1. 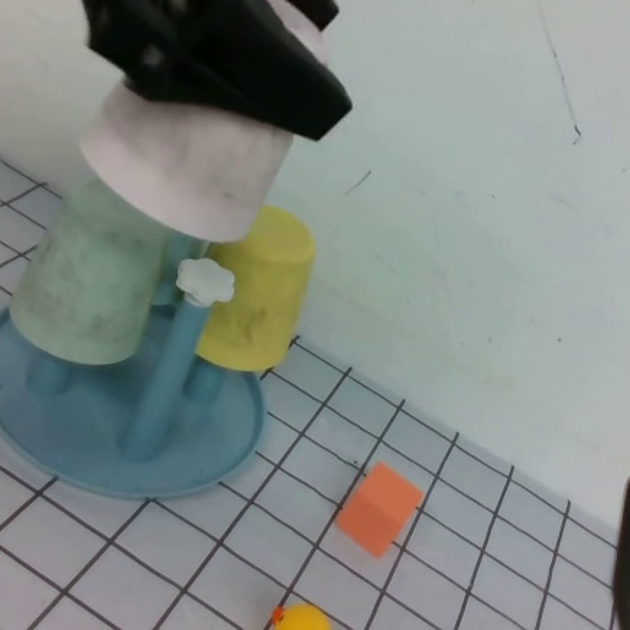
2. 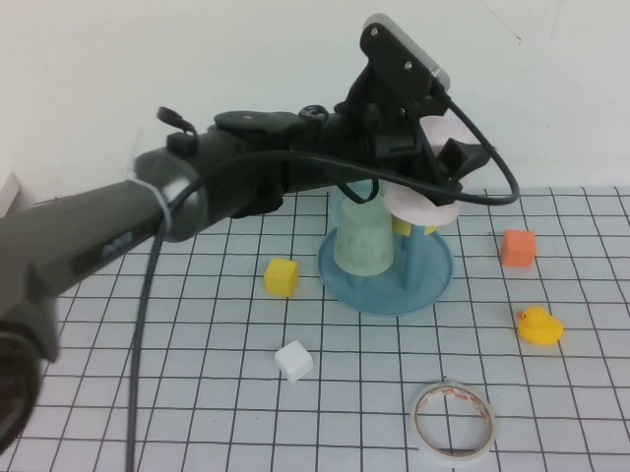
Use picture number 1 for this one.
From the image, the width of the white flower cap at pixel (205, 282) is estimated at 1.0in.
